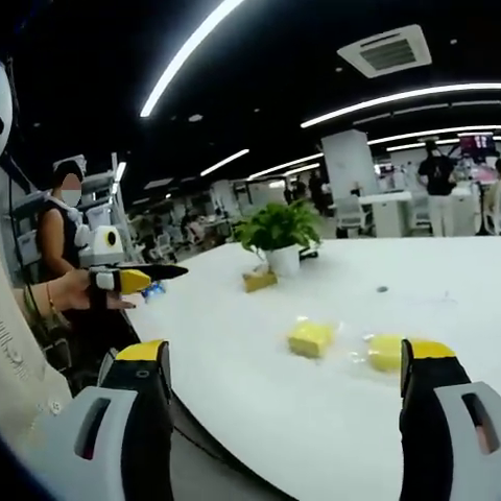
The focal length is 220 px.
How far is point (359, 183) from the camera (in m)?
5.51
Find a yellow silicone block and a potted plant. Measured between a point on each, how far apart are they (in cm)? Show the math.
Yellow silicone block: pixel (309, 339), depth ≈ 43.4 cm
Potted plant: pixel (281, 229), depth ≈ 83.9 cm
Difference in the image plane ≈ 27.0 cm
Depth difference = 83.9 - 43.4 = 40.5 cm
Total distance = √(difference in the image plane² + depth difference²) = √(27.0² + 40.5²) = 48.7 cm
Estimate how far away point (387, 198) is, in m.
3.06
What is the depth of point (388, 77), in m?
2.38
